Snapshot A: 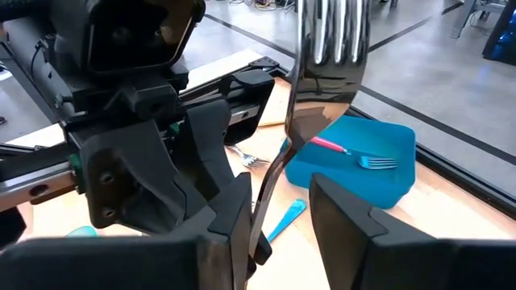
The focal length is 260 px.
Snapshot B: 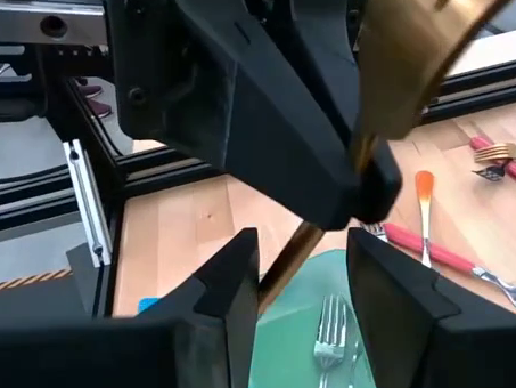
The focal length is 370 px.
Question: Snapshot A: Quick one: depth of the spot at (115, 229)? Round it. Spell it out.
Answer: Sixteen inches.

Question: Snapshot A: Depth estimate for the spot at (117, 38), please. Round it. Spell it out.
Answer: Four inches.

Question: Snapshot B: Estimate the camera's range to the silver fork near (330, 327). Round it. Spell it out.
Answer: Thirteen inches.

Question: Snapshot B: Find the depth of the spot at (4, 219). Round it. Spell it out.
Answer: Twenty inches.

